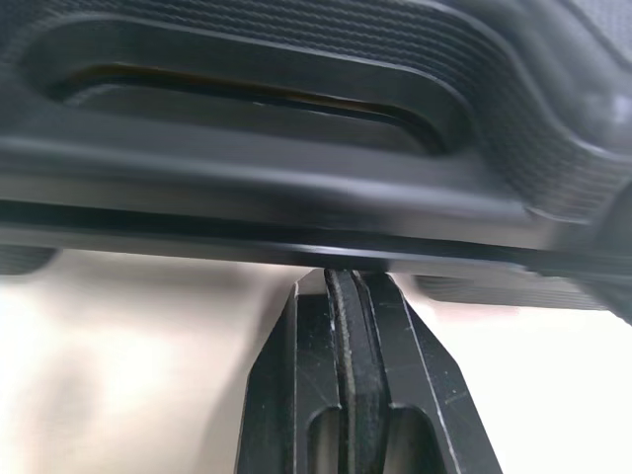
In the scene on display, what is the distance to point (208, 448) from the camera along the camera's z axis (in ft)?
0.26

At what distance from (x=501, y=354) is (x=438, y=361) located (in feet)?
0.17

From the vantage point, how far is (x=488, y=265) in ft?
0.22

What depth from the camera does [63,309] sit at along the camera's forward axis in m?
0.09

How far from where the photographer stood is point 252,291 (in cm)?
9.6

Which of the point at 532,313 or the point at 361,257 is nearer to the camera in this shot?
the point at 361,257

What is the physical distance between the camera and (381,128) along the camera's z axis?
80 mm

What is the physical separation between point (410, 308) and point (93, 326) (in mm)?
69

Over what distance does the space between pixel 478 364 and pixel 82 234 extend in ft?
0.31

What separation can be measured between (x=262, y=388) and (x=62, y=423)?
4.8 cm

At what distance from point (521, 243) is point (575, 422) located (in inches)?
2.58

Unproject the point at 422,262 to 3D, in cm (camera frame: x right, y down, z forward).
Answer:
(1.9, 0.4, 6.7)

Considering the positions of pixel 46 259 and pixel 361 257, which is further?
pixel 46 259

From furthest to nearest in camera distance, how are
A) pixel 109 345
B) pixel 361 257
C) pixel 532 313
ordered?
pixel 532 313
pixel 109 345
pixel 361 257

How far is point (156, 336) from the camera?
0.289 feet

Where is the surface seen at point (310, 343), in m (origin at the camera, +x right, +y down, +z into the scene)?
(0.000, 0.017, 0.062)

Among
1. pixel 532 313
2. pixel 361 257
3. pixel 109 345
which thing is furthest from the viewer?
pixel 532 313

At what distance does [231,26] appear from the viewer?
6.1 cm

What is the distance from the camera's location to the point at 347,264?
67mm

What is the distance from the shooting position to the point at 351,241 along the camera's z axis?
0.212 ft

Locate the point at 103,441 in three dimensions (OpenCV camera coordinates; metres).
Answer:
(-0.042, 0.041, 0.077)

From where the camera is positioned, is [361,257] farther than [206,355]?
No

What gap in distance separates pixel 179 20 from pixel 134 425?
0.08 m
